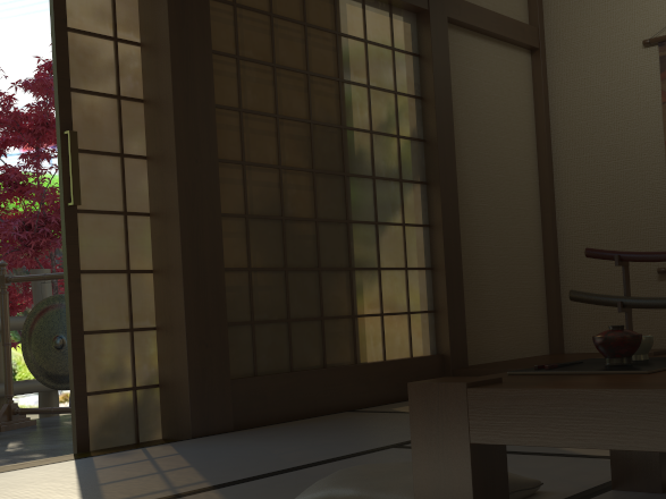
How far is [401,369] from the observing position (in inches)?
216

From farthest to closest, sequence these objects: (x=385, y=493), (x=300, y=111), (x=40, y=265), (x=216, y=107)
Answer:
(x=40, y=265), (x=300, y=111), (x=216, y=107), (x=385, y=493)

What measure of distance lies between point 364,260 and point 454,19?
173 cm

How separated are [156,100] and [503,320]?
3.00 m

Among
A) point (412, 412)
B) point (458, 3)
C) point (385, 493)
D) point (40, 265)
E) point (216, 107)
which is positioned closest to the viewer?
point (412, 412)

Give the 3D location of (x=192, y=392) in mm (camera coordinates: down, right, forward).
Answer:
(609, -597, 4227)

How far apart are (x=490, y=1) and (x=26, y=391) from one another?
4004 mm

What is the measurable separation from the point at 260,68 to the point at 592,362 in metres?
3.01

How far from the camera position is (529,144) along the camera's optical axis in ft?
22.7

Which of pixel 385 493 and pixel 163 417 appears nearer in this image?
pixel 385 493

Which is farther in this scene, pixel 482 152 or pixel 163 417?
pixel 482 152

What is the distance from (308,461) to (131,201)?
155 centimetres

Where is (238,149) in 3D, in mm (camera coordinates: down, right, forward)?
(-468, -441, 4718)

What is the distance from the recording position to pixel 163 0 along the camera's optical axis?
433cm

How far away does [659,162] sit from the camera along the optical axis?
21.4ft

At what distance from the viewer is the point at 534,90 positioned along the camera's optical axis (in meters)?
7.01

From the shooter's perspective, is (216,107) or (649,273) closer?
(216,107)

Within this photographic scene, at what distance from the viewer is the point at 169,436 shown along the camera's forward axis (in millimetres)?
4287

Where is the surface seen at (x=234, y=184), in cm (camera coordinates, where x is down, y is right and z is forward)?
(-30, -46, 467)

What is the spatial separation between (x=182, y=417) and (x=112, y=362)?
378 mm

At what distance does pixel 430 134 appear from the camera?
5916 millimetres

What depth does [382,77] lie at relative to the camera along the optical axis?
5.68 meters

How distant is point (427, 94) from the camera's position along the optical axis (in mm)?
5934
